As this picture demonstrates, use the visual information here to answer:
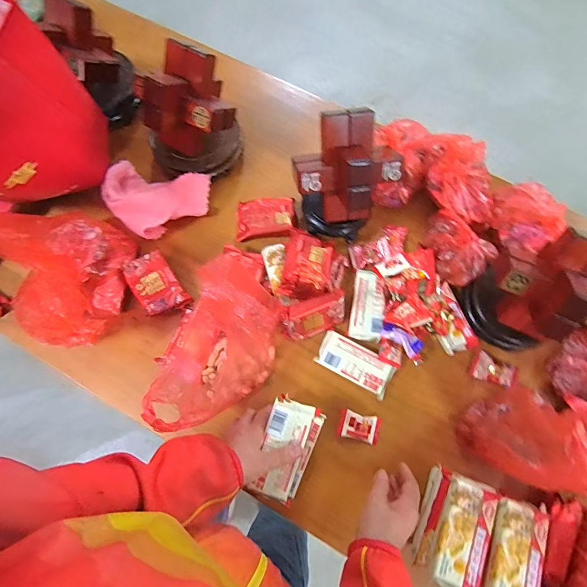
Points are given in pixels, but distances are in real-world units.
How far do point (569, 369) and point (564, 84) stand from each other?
205.1cm

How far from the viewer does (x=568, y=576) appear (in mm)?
495

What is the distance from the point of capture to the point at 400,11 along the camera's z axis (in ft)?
6.828

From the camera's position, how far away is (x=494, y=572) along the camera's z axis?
466 mm

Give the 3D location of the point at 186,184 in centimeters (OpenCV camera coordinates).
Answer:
(-21.3, -21.6, 70.4)

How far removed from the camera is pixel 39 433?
4.230 feet

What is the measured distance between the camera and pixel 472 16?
6.892 ft

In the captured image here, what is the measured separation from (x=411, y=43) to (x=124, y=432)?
8.173 feet

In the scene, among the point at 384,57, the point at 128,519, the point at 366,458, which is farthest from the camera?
the point at 384,57

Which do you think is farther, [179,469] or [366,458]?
[366,458]

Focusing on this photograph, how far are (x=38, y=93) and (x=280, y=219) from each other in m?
0.417

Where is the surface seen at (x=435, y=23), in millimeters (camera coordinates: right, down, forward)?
(835, -1593, 2086)

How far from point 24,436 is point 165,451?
120.8 centimetres

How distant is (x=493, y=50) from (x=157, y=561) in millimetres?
2675

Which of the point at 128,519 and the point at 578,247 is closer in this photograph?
the point at 128,519

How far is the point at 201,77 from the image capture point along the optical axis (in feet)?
2.013

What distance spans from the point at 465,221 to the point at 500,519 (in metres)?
0.483

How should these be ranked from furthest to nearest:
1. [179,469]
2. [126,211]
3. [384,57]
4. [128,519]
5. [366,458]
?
[384,57]
[126,211]
[366,458]
[179,469]
[128,519]

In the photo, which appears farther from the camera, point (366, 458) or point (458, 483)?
point (366, 458)

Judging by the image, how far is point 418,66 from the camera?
2064 millimetres

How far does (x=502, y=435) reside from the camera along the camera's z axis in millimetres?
599

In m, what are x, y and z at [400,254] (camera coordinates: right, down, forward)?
(0.210, -0.077, 0.696)

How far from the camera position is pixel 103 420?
4.404ft
